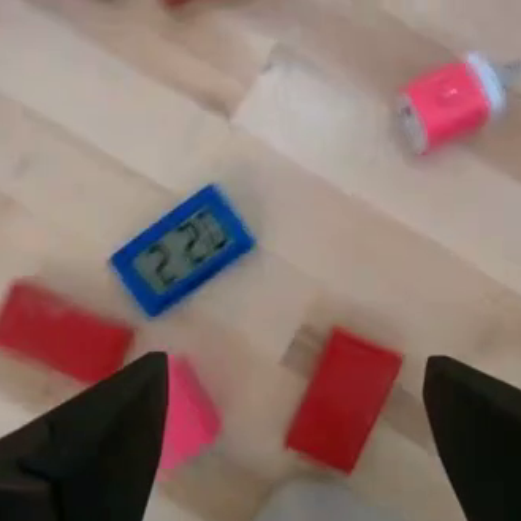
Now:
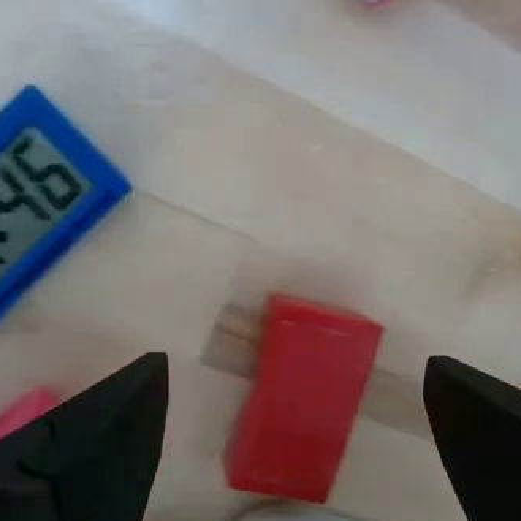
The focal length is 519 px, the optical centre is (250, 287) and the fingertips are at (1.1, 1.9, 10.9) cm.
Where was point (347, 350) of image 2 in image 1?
[377, 369]
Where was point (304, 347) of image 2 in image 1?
[346, 359]
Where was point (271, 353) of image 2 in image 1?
[323, 359]
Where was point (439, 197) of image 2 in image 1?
[461, 279]
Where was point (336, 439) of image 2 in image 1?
[362, 429]
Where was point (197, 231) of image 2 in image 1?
[291, 277]
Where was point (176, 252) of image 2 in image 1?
[277, 288]
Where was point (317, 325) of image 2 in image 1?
[359, 349]
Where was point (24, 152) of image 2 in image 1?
[201, 218]
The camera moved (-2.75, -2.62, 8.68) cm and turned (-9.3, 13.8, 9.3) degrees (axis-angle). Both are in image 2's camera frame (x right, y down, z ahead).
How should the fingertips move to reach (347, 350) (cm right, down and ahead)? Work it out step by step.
Match in image 1: (377, 369)
Lens distortion: small
With the camera's turn undone = (377, 369) rotated by (9.3, -13.8, -9.3) degrees = (254, 272)
Parallax in x = 254 - 347 = -93 px
Pixels from centre = 254 - 250 = 4 px
Depth = (focal length * move right - pixels from centre * move ahead) / parallax = (519 * (-2.75) - 4 * 8.68) / (-93) = (-1427.25 - 34.72) / (-93) = -1461.97 / (-93) = 15.7 cm
Right of the camera = (x - centre x) * depth / focal length = (347 - 250) * 15.7 / 519 = 2.9 cm
Down from the camera = (y - centre y) * depth / focal length = (350 - 287) * 15.7 / 519 = 1.9 cm
From the fingertips = (right, down, depth) - fingertips = (2.9, 1.9, 15.7) - (1.1, 1.9, 10.9) = (1.8, 0.0, 4.8) cm
Between the fingers? no
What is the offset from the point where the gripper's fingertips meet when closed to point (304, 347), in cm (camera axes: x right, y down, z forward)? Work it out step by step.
Match in image 1: (346, 359)
Lens distortion: small
With the camera's turn undone = (346, 359) rotated by (9.3, -13.8, -9.3) degrees = (223, 268)
Parallax in x = 223 - 304 = -81 px
Pixels from centre = 223 - 250 = -27 px
Depth = (focal length * move right - pixels from centre * move ahead) / parallax = (519 * (-2.75) - (-27) * 8.68) / (-81) = (-1427.25 - (-234.36)) / (-81) = -1192.89 / (-81) = 14.7 cm
Right of the camera = (x - centre x) * depth / focal length = (304 - 250) * 14.7 / 519 = 1.5 cm
Down from the camera = (y - centre y) * depth / focal length = (347 - 287) * 14.7 / 519 = 1.7 cm
From the fingertips = (right, down, depth) - fingertips = (1.5, 1.7, 14.7) - (1.1, 1.9, 10.9) = (0.4, -0.2, 3.8) cm
Between the fingers? no
